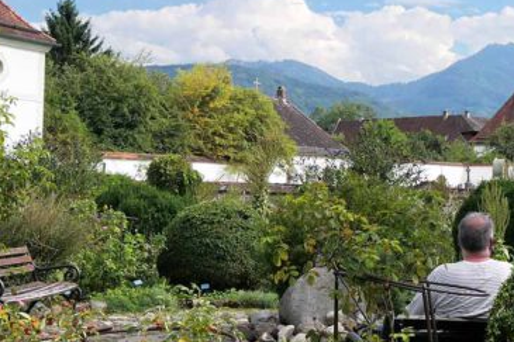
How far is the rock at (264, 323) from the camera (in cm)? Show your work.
Opposite edges: (248, 323), (279, 323)
Real size ~ 32.9 cm
Size in the image = 279 - 248 = 31 px
Focal length ~ 930 px
Distance = focal length * real size / size in the image = 930 * 32.9 / 31 = 987.0 cm
